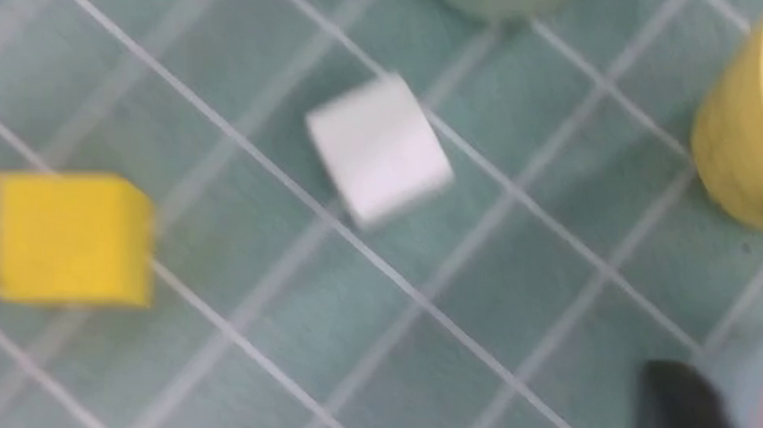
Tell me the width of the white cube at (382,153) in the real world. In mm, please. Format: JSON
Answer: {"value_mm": 35}
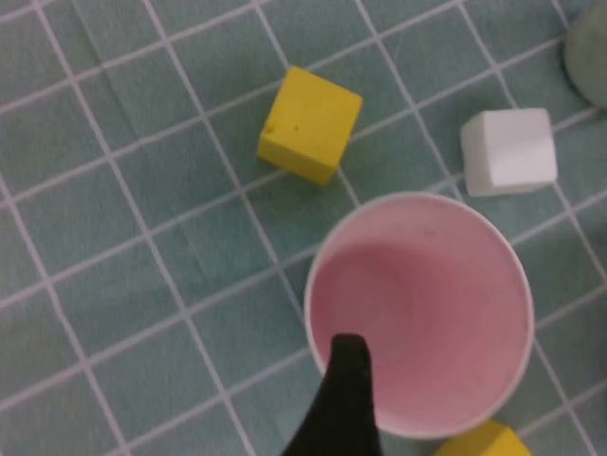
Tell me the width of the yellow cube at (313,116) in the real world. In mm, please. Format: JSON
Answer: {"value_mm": 37}
